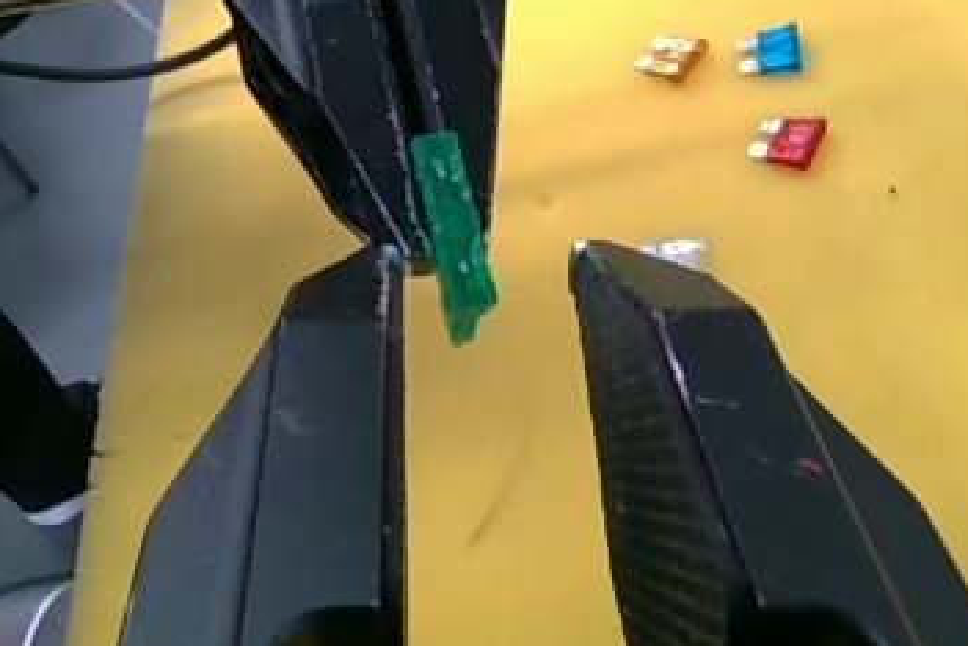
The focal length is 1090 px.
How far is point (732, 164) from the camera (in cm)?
33.4
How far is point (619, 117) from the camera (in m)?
0.36
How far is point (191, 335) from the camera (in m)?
0.36
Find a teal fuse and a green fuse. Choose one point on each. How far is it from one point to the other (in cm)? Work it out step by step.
Teal fuse: pixel (773, 53), depth ≈ 35.7 cm
Green fuse: pixel (456, 233), depth ≈ 10.5 cm
Offset in the image plane ≈ 13.1 cm
Depth offset = 35.7 - 10.5 = 25.2 cm
Total distance = √(offset in the image plane² + depth offset²) = √(13.1² + 25.2²) = 28.4 cm
